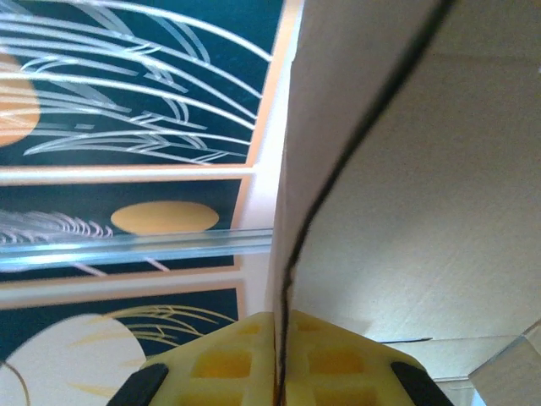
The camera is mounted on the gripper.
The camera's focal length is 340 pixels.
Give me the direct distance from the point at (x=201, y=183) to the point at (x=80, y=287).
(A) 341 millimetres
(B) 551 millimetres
A
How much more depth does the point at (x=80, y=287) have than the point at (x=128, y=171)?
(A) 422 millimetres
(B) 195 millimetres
B
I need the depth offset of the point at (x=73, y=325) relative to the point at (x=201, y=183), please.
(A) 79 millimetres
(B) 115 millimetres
B
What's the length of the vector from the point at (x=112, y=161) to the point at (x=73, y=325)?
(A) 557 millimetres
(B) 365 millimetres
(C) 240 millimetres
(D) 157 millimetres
B
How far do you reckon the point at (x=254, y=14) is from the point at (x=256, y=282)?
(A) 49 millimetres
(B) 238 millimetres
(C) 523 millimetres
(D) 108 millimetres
C
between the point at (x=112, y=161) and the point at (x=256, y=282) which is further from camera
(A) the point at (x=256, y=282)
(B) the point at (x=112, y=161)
A
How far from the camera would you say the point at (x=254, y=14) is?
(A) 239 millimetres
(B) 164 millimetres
A
